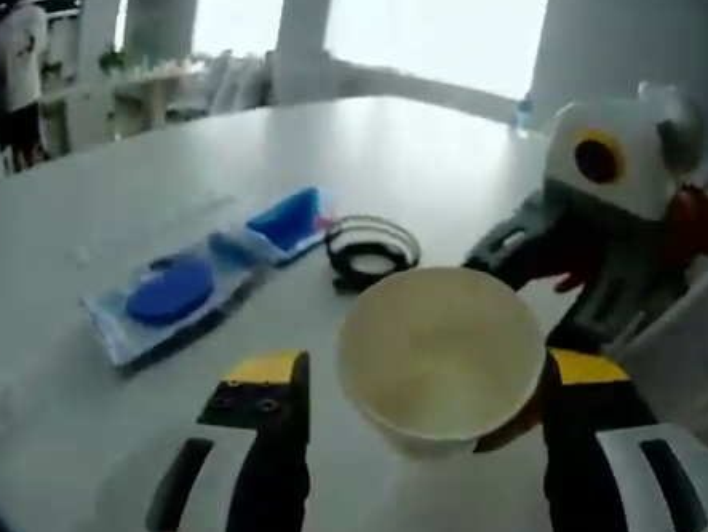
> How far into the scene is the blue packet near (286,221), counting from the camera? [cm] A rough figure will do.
44
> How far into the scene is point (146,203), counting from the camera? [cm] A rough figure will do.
49
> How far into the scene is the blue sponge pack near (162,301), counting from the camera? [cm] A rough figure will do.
31
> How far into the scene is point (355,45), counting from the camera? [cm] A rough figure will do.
227
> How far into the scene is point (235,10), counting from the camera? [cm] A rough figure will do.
280
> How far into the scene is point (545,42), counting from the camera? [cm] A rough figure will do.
150
